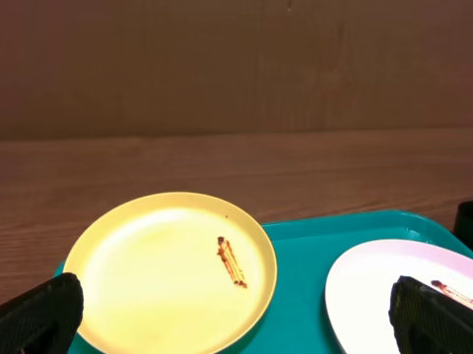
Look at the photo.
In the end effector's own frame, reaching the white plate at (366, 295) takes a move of 11.9 centimeters right, 15.4 centimeters down and 14.5 centimeters forward.
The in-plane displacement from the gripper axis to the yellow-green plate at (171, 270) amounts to 6.1 centimeters left and 13.9 centimeters down.
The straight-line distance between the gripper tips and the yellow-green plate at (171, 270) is 22.1 centimeters.
